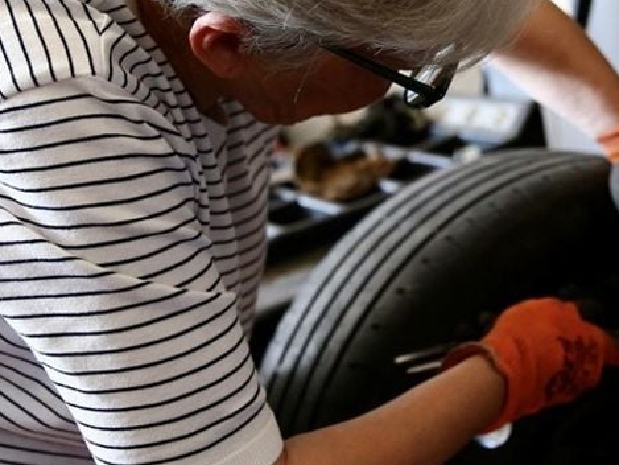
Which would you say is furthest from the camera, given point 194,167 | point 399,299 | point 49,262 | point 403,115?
point 403,115

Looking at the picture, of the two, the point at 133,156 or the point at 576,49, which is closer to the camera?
the point at 133,156

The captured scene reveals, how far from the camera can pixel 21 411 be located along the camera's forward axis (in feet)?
2.84

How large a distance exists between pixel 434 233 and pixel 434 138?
819 millimetres

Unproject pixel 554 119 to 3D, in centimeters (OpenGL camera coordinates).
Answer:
(47, 22, -209)

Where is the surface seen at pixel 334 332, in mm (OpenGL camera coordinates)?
(25, -96, -1073)

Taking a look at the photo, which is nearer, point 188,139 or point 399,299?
point 188,139

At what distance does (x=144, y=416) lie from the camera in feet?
2.34

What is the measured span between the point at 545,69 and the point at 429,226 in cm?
23

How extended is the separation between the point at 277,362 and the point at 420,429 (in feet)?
0.99

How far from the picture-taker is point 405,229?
3.72 feet

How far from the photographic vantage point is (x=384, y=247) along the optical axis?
3.68ft

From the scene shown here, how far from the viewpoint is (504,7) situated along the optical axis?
0.77 metres

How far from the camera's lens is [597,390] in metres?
1.20

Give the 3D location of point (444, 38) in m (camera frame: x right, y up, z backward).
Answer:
(0.09, 0.14, -0.77)

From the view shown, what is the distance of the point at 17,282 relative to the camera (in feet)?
2.36

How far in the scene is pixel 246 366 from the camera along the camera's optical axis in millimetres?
760

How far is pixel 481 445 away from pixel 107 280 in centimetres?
54

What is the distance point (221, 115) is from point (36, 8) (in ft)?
0.74

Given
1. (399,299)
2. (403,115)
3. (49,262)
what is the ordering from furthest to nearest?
(403,115) > (399,299) > (49,262)

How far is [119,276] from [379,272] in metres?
0.43

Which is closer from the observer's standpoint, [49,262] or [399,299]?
[49,262]

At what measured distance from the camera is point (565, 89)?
1219mm
